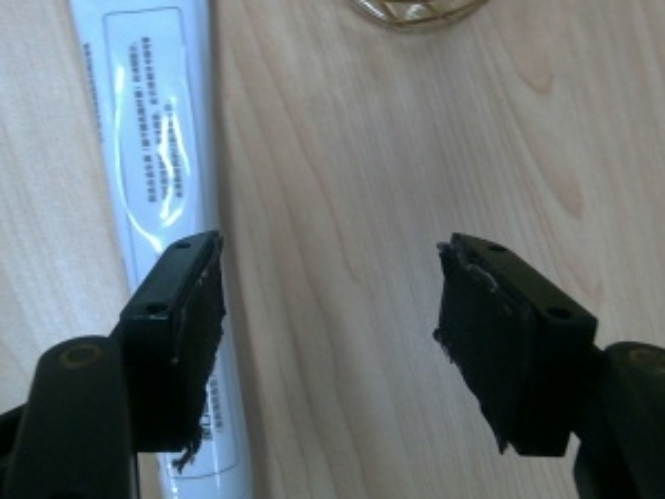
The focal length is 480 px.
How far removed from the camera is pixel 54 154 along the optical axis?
0.514ft

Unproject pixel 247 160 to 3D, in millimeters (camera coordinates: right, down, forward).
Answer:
(-31, -32, 171)

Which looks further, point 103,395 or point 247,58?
point 247,58

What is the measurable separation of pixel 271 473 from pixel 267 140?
0.12 m

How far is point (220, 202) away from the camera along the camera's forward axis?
0.17 metres

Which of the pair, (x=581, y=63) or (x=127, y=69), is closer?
(x=127, y=69)

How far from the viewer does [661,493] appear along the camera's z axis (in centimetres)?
5.2

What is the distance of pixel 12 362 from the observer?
0.16 m

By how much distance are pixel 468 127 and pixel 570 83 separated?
46 mm

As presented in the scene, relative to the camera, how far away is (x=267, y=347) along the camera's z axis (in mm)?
176

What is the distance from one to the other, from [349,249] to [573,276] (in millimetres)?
93

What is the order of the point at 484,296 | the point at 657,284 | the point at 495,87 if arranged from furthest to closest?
the point at 657,284 > the point at 495,87 > the point at 484,296

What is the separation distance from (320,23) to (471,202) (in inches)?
3.45

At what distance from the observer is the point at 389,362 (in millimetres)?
187

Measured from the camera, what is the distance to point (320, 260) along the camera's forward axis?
0.588 feet

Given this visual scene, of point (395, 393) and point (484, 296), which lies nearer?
point (484, 296)

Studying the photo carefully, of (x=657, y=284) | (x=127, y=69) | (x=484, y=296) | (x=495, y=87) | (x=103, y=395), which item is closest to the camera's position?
(x=103, y=395)

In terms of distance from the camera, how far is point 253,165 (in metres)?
0.17

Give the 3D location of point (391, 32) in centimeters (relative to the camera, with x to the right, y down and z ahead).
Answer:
(2.1, -8.1, 18.1)

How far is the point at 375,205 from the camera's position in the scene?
0.18 meters

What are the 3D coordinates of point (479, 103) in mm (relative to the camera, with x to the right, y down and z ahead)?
(56, -56, 190)

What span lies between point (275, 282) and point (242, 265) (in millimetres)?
14

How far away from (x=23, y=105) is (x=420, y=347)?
0.549ft
